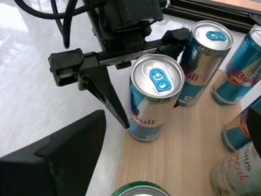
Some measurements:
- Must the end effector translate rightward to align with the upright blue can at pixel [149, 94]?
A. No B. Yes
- A
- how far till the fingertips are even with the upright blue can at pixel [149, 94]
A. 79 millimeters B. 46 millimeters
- A
